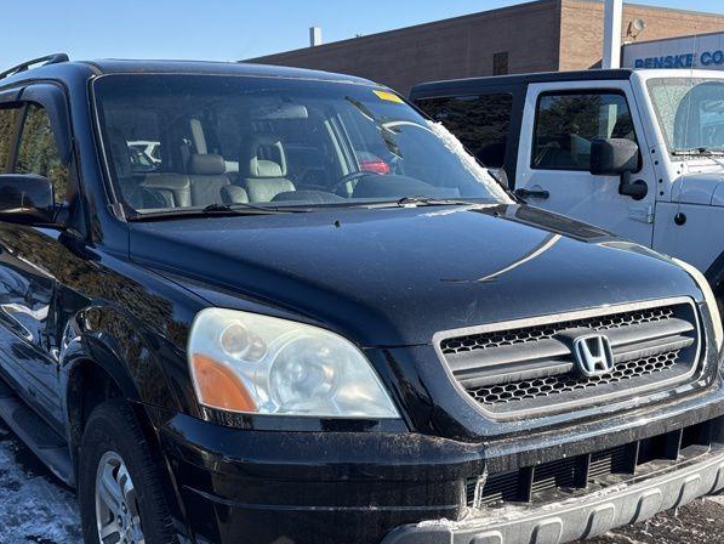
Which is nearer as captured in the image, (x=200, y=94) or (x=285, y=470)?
(x=285, y=470)

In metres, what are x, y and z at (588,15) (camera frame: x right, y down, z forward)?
(8.59, -9.69, 35.39)

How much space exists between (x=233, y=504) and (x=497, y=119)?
15.8 ft

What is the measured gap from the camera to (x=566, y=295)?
267 cm

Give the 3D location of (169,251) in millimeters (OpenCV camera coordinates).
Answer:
(-603, -61, 2863)

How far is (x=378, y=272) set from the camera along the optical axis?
2636mm

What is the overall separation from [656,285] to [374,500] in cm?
122

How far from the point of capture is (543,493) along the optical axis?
2.55 metres

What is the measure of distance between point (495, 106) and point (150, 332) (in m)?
4.51

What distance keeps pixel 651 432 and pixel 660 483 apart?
16 centimetres

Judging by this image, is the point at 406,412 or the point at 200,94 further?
the point at 200,94

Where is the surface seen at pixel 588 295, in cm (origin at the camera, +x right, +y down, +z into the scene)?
(67, 7, 271)

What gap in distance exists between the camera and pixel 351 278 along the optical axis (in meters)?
2.58

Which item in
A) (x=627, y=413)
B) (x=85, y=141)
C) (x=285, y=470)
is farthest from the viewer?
(x=85, y=141)

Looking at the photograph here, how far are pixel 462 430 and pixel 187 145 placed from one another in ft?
5.65

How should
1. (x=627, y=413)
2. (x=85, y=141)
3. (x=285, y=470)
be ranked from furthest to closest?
(x=85, y=141) > (x=627, y=413) > (x=285, y=470)

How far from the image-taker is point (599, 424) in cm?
260

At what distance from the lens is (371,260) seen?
108 inches

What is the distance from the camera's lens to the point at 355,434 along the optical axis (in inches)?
91.3

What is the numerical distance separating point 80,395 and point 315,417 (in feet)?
3.94

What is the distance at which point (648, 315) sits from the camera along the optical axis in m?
2.90

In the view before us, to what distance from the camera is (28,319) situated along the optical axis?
3.78 metres

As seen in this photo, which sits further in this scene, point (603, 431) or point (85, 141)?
point (85, 141)
